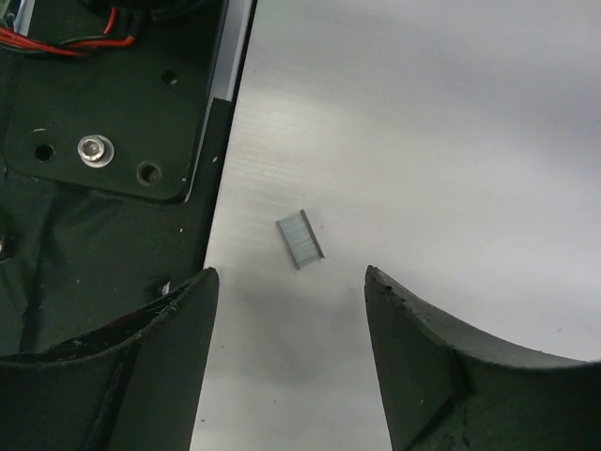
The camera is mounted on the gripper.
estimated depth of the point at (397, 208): 172 millimeters.
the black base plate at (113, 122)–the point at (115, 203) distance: 33 millimeters.
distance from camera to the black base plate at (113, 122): 147 millimeters.
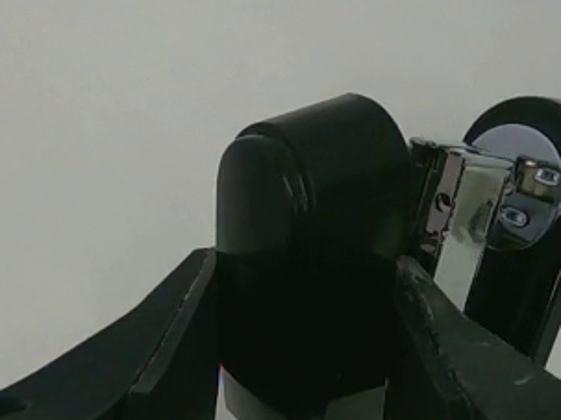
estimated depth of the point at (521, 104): 157 millimeters.
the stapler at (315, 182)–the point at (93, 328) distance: 168 millimeters.
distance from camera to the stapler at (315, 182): 110 millimeters.
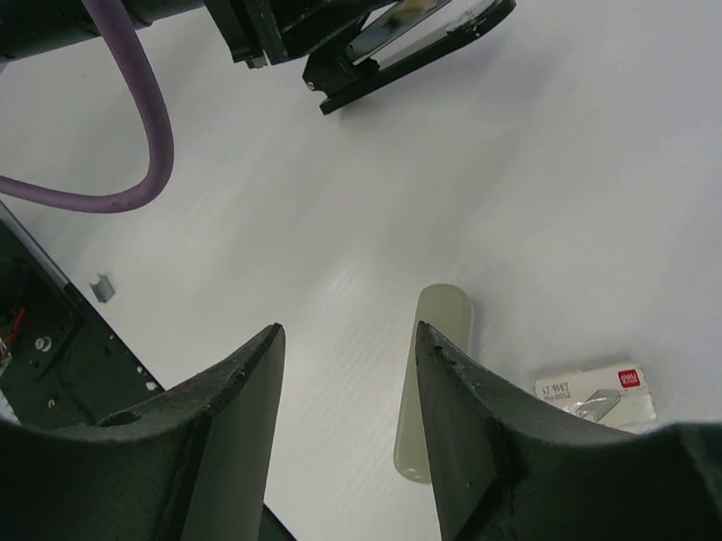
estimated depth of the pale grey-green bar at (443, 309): 242 millimeters.
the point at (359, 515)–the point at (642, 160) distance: 273 millimeters.
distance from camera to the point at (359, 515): 272 millimeters.
